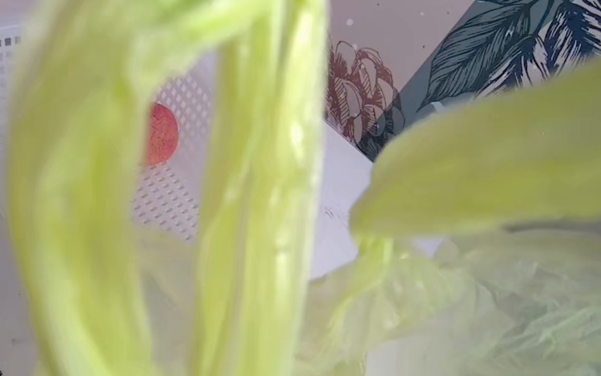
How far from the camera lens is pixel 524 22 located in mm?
629

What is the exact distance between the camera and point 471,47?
66.8 cm

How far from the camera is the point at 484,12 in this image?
642mm

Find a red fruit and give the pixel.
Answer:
(161, 135)

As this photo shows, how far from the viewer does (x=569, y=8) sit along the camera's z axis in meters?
0.604

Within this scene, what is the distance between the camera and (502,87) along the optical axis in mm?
675
